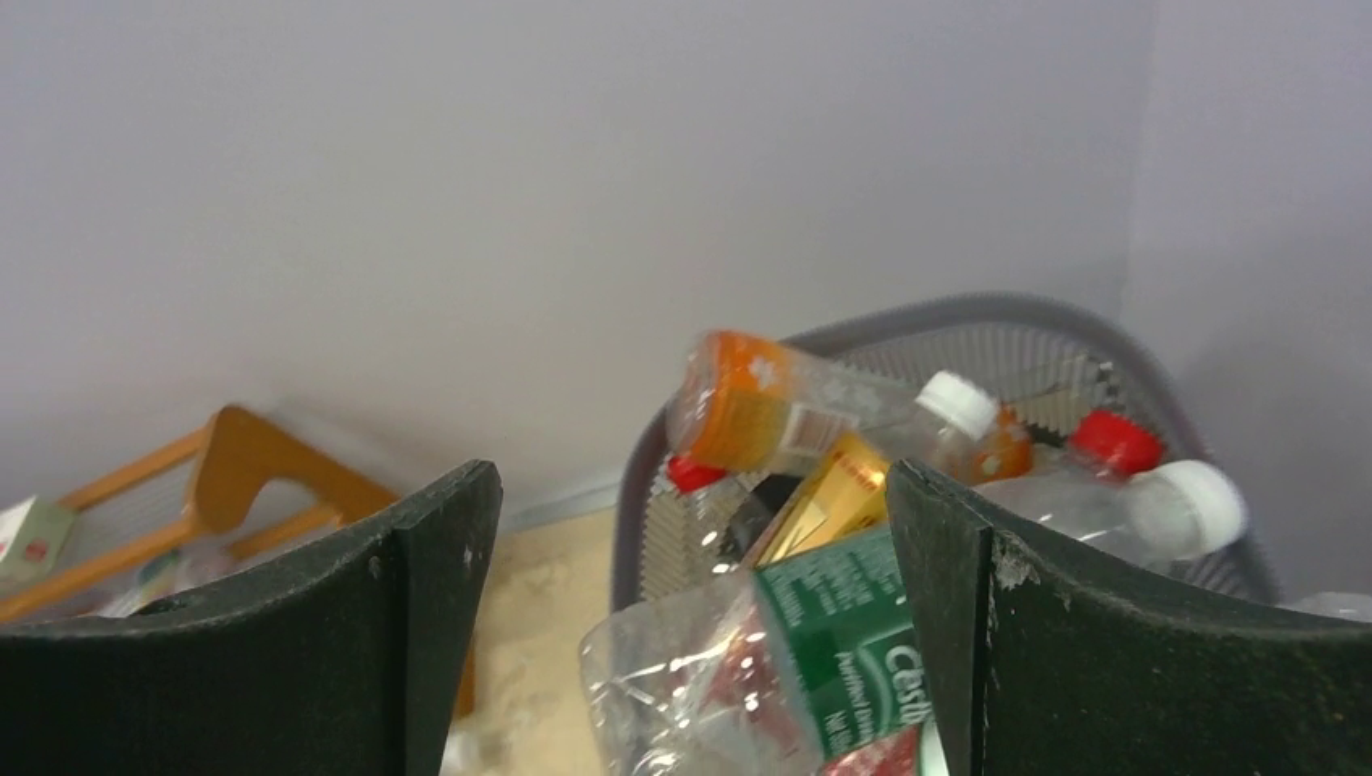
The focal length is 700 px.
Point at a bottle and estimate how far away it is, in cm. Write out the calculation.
Location: (769, 400)
Edge pixels: (769, 471), (806, 354)
Size in pixels = sqrt((806 - 769)^2 + (471 - 354)^2) = 123 px
Actual size ≈ 5.6 cm
Distance = focal length * actual size / size in pixels = 700 * 5.6 / 123 = 31.9 cm
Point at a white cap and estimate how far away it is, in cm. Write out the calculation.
Location: (950, 396)
Edge pixels: (927, 382), (992, 424)
Size in pixels = sqrt((992 - 927)^2 + (424 - 382)^2) = 77 px
Actual size ≈ 3.0 cm
Distance = focal length * actual size / size in pixels = 700 * 3.0 / 77 = 27.3 cm
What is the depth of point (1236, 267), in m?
0.392
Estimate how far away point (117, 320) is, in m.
0.483
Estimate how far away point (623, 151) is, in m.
0.419
